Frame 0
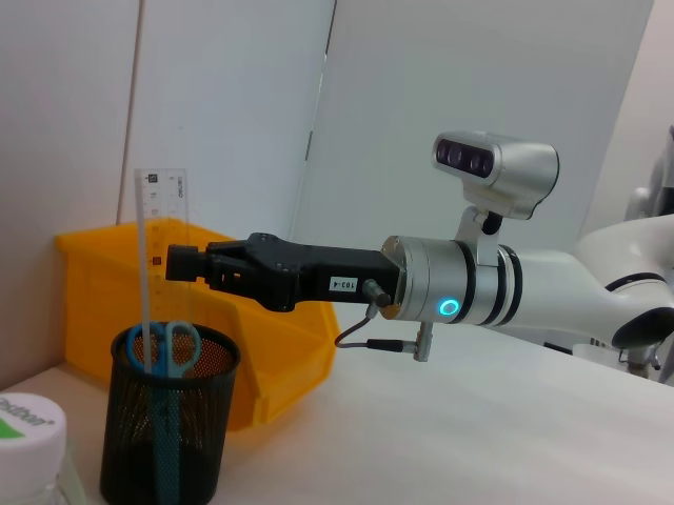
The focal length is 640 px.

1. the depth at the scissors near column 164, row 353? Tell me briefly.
420 mm or so.
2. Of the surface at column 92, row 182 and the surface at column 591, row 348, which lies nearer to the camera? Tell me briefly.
The surface at column 92, row 182, it seems.
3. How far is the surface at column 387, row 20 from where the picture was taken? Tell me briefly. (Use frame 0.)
Approximately 847 mm.
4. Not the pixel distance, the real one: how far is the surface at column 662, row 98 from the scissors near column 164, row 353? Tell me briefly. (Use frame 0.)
Roughly 2125 mm in a straight line.
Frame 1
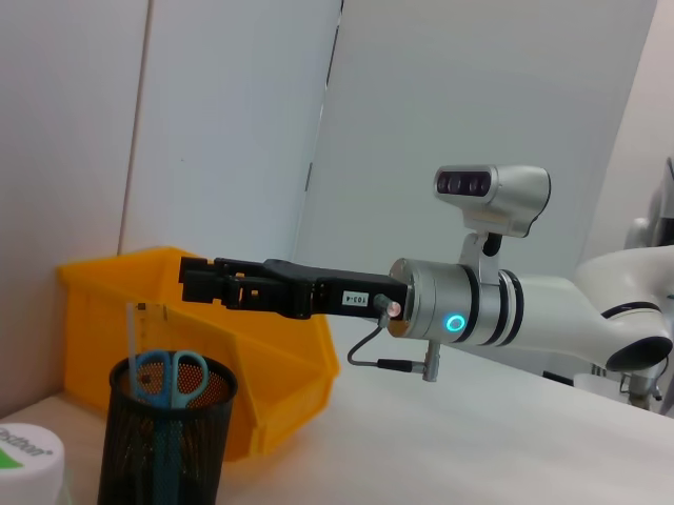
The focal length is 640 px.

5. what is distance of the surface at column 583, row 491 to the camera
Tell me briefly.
589 mm or so.
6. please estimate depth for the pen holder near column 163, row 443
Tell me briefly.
Around 392 mm.
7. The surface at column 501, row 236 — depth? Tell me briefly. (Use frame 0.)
Approximately 881 mm.
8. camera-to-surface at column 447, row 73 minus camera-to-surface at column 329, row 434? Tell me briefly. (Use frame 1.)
I'd say 250 mm.
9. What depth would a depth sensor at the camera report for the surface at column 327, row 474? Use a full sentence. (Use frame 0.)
The camera is 492 mm from the surface at column 327, row 474.
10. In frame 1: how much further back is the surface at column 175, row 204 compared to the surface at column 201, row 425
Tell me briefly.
Roughly 273 mm.
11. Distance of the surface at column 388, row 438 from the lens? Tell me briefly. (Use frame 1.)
611 mm or so.
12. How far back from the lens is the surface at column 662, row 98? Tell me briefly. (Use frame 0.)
It's 2090 mm away.
